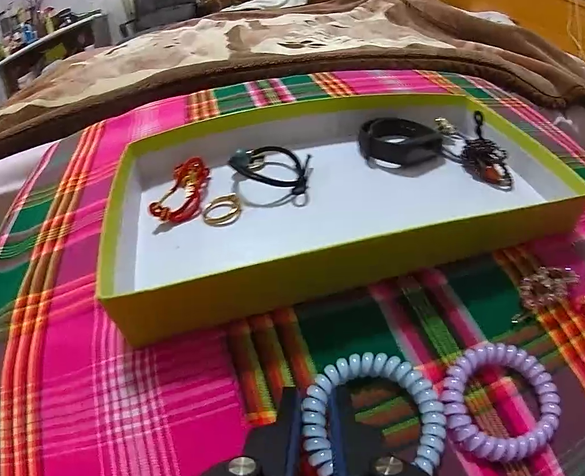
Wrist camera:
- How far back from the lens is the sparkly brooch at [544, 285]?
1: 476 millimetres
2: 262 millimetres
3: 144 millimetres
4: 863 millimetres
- 3
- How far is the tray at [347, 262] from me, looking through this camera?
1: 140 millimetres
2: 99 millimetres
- 1
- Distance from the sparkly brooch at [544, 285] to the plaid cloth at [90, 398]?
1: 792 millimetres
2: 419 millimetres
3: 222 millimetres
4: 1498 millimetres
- 3
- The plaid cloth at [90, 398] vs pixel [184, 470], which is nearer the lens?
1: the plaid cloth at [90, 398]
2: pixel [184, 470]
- 2
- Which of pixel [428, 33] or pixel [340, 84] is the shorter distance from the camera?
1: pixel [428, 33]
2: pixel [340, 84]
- 2
